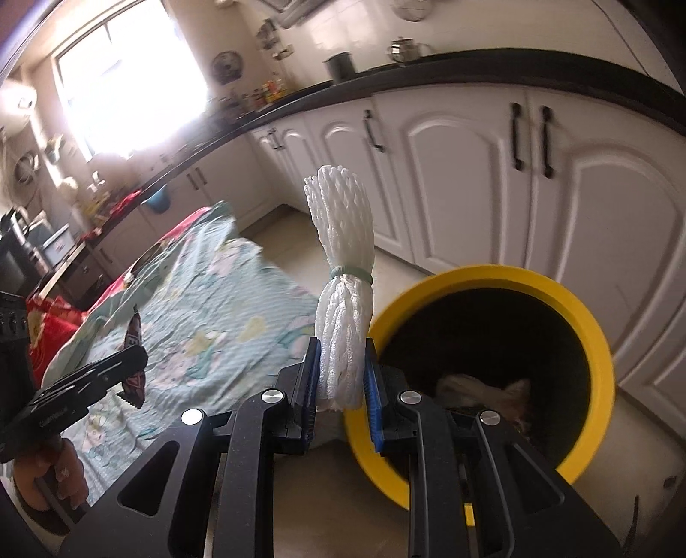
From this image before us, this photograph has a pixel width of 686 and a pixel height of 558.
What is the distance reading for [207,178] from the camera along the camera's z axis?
4.679 ft

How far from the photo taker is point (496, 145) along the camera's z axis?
38.4cm

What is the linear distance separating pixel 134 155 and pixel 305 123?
1664 mm

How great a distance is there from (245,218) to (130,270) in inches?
45.81

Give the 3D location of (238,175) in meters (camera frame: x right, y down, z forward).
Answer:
(-0.672, -0.697, 1.534)

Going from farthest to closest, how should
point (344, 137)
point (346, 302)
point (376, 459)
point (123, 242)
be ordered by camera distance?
point (123, 242) → point (344, 137) → point (376, 459) → point (346, 302)

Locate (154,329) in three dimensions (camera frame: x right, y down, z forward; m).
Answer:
(-0.306, 0.077, 0.347)

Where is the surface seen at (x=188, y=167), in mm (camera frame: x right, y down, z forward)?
(-949, -714, 1329)

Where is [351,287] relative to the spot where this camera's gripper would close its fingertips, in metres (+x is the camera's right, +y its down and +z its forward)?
(0.004, -0.034, -0.003)

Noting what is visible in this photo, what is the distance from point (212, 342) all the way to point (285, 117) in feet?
3.36

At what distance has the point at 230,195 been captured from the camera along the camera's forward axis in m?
1.56

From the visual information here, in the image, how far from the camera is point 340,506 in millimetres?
184

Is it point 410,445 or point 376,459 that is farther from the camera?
point 376,459

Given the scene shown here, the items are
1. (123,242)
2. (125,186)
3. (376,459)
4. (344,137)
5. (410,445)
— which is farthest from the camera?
(125,186)

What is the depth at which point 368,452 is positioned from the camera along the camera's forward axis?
18.8cm

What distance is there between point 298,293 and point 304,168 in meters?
1.01

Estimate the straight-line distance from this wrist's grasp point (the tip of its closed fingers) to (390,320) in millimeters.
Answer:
166

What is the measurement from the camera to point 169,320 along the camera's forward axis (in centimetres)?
34.7

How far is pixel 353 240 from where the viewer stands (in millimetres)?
140

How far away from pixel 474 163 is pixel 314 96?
547 mm

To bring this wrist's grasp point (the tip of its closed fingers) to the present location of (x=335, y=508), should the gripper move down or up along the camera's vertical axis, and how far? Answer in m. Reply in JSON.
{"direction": "down", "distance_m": 0.179}

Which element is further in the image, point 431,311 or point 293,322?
point 431,311

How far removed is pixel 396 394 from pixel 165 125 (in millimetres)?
2375

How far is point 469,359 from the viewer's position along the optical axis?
1.154 feet

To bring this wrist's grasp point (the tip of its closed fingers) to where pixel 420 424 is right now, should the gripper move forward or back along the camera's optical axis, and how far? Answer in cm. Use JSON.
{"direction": "back", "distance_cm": 6.2}

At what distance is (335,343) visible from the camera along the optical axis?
10.8 centimetres

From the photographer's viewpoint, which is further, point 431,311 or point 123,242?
point 123,242
